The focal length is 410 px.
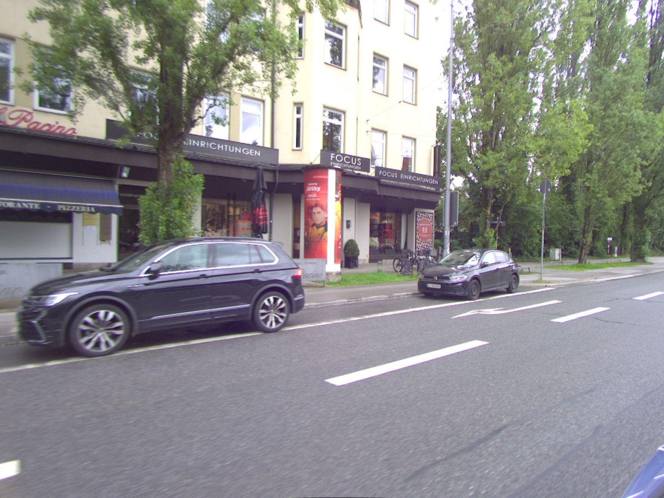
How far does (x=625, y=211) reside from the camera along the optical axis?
5152 cm

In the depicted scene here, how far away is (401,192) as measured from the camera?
23.9 metres

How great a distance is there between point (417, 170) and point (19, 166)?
66.8ft

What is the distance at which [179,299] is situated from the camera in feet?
21.1

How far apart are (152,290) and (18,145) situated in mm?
11243

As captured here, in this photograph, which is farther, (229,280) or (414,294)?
(414,294)

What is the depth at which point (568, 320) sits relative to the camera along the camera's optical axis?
8.18 metres

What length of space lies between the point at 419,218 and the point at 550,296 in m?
14.9

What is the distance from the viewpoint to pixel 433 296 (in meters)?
12.1

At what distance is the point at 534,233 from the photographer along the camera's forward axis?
34905 millimetres

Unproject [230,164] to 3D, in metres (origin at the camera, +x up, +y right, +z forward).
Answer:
(3.52, -4.35, 17.75)

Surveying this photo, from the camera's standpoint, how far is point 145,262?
6169 millimetres

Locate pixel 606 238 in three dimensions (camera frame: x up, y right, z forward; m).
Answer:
(1.33, 35.10, 51.84)

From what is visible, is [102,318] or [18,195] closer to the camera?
[102,318]

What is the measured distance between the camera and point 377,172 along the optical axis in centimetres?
2294

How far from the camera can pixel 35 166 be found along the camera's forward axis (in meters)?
14.7

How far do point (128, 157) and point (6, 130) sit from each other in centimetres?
355

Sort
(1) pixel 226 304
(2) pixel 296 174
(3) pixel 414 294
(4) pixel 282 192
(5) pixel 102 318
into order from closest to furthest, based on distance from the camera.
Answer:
(5) pixel 102 318 → (1) pixel 226 304 → (3) pixel 414 294 → (2) pixel 296 174 → (4) pixel 282 192

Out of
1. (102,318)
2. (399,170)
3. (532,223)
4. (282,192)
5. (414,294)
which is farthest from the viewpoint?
(532,223)

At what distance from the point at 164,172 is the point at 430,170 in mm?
19451

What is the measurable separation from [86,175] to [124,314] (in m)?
11.8

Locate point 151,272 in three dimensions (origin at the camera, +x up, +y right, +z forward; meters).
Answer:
(-0.33, -2.66, 6.14)

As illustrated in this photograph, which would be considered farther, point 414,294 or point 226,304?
point 414,294
